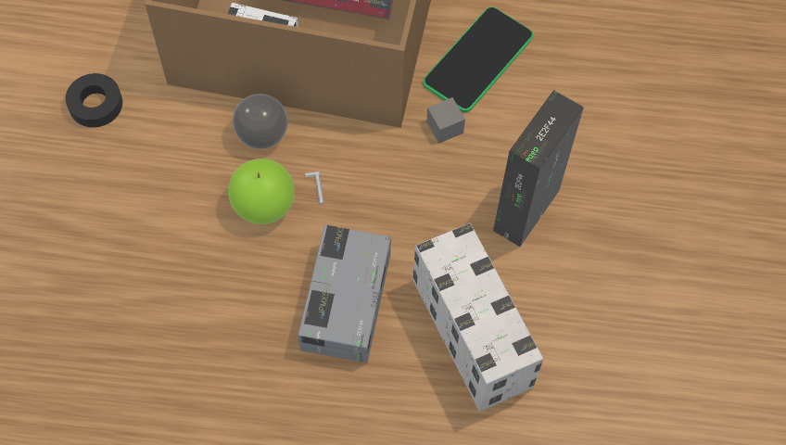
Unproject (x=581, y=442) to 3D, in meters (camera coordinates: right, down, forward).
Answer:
(0.208, 0.242, 1.369)

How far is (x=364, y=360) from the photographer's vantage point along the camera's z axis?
1397 millimetres

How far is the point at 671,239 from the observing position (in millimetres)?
1478

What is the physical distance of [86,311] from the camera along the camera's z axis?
4.684 ft

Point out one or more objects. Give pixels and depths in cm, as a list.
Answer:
- phone (478, 58): 157.5 cm
- box (475, 317): 132.5 cm

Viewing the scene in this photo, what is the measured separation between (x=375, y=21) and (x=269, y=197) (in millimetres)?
317

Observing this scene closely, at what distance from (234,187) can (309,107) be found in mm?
168

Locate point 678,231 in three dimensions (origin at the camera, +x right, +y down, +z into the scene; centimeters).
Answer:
(34.1, 1.1, 148.3)

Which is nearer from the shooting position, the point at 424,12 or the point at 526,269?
the point at 526,269

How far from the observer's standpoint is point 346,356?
1398 mm

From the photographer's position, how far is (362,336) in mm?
1365

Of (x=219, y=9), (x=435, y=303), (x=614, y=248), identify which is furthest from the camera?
(x=219, y=9)

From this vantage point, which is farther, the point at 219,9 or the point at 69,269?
the point at 219,9

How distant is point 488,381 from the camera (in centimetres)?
129.4

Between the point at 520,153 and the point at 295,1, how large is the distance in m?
0.435

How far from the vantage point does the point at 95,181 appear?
1.501 meters

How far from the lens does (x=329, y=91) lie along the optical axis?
1497 millimetres

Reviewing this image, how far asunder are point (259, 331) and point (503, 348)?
0.956ft
